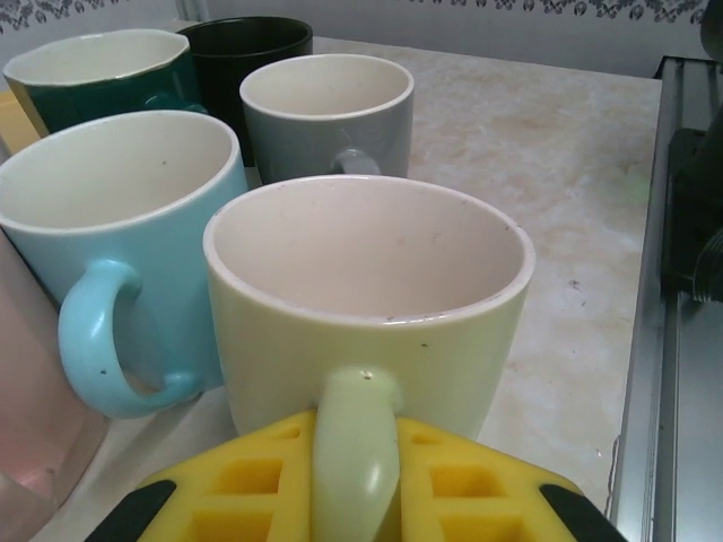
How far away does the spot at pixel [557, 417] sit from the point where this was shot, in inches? 7.3 inches
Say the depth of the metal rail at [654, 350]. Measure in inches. 8.3 inches
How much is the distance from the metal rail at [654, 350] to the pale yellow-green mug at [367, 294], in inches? 6.0 inches
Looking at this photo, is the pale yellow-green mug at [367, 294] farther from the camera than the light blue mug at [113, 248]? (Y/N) Y
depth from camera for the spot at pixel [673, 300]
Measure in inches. 9.2 inches
